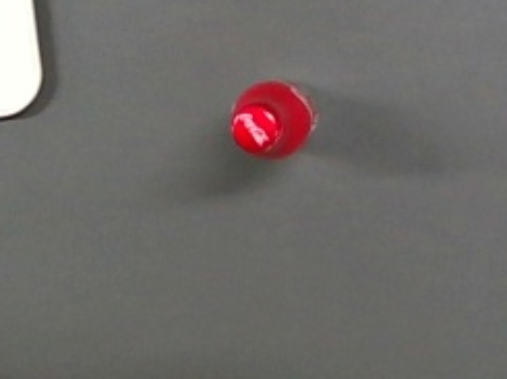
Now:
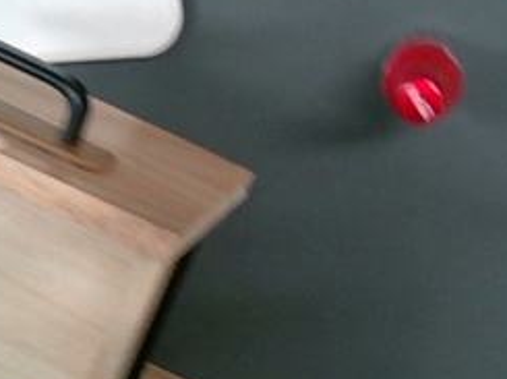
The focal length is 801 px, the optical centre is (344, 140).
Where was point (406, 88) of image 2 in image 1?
[244, 121]
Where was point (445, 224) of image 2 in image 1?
[316, 276]
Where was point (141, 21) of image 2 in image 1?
[2, 82]
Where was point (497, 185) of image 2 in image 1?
[365, 234]
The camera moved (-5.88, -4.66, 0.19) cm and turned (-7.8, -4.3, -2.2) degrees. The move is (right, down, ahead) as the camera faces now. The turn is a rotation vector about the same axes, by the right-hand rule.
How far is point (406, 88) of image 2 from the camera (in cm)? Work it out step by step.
In image 1: (244, 121)
Lens distortion: small
Corrected for the turn = (244, 121) rotated by (7.8, 4.3, 2.2) degrees = (307, 9)
Parallax in x = 307 - 406 = -99 px
Pixels from centre = 307 - 344 = -37 px
Depth = (focal length × move right - pixels from centre × move ahead) / parallax = (801 × (-5.88) - (-37) × 0.19) / (-99) = (-4709.88 - (-7.03)) / (-99) = -4702.85 / (-99) = 47.5 cm
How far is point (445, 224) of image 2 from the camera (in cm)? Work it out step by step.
In image 1: (316, 276)
Lens distortion: small
Corrected for the turn = (316, 276) rotated by (7.8, 4.3, 2.2) degrees = (373, 166)
Parallax in x = 373 - 445 = -72 px
Pixels from centre = 373 - 344 = 29 px
Depth = (focal length × move right - pixels from centre × move ahead) / parallax = (801 × (-5.88) - 29 × 0.19) / (-72) = (-4709.88 - 5.51) / (-72) = -4715.39 / (-72) = 65.5 cm
